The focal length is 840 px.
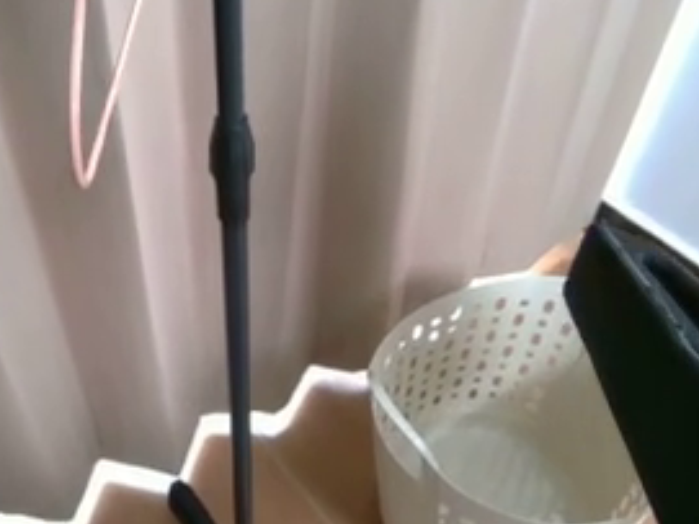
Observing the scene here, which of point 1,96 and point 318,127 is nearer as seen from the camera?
point 1,96

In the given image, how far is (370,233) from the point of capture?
1.278 m

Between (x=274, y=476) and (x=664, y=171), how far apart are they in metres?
0.878

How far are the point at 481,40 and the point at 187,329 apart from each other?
55.3 centimetres

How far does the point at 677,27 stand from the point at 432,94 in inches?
21.71

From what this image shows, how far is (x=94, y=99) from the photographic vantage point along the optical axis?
0.806 meters

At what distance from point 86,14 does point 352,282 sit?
70.5cm

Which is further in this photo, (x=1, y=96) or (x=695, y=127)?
(x=695, y=127)

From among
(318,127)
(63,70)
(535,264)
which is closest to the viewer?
(63,70)

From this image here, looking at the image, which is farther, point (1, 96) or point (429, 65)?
point (429, 65)

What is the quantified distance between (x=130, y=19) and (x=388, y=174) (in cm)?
50.3

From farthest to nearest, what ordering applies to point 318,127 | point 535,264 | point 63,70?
point 535,264
point 318,127
point 63,70

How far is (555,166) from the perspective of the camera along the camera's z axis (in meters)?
1.524

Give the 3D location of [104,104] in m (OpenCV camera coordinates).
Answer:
(-0.240, -0.155, 0.808)

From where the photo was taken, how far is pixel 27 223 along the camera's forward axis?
0.907 meters

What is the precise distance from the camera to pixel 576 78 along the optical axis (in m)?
1.378

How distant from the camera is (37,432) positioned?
1047 millimetres

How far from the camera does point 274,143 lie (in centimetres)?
103.4

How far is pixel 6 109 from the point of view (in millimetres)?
805

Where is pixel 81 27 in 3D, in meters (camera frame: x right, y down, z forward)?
(-0.242, -0.213, 0.742)

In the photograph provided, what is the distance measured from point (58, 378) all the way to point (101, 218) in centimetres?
27.9

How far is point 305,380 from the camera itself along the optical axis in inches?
59.25

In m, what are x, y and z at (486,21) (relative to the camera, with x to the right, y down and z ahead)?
(0.168, -0.307, 1.143)
